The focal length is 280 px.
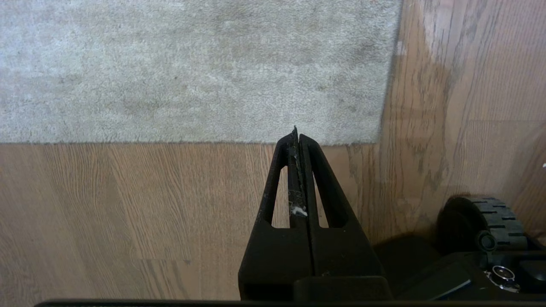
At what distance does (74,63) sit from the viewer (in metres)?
0.437

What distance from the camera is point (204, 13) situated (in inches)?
15.82

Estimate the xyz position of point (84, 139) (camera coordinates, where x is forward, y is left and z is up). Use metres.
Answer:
(0.493, 0.341, 0.033)

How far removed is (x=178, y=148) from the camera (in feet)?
1.634

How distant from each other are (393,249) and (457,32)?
15.53 inches

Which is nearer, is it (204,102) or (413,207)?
(204,102)

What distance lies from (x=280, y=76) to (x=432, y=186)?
35.4 centimetres

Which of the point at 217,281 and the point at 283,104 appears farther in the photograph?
the point at 217,281

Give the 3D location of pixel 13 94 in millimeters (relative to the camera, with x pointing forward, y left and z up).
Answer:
(464, 441, 108)

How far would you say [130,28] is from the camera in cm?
41.3

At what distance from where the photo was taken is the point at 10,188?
0.555 metres

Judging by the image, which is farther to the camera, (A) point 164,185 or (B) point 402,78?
(A) point 164,185

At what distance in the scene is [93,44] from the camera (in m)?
0.424

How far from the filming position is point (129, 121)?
47.3 centimetres

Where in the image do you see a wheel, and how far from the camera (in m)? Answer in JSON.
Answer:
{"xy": [481, 221], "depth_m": 0.440}

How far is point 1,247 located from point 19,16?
0.517 metres

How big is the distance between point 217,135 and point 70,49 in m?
0.262

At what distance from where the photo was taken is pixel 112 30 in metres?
0.415
